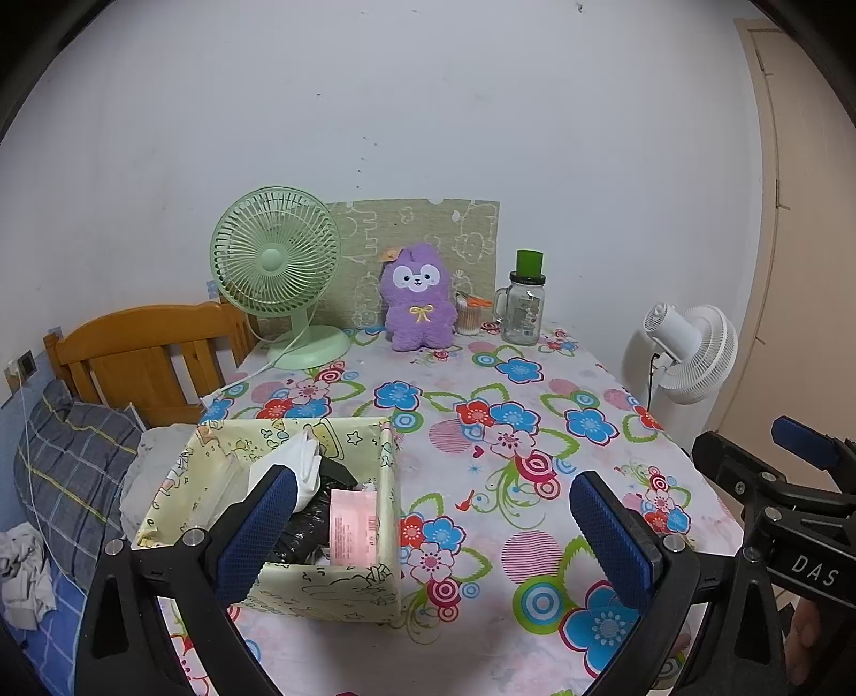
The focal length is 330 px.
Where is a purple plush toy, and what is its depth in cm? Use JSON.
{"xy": [414, 284], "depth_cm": 61.1}
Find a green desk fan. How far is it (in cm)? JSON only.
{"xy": [274, 242], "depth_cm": 41.8}
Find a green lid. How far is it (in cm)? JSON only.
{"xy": [530, 262], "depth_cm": 58.0}
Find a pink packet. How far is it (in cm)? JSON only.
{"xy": [352, 508], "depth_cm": 24.1}
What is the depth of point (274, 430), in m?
0.28
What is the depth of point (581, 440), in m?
0.40
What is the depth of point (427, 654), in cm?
18.3
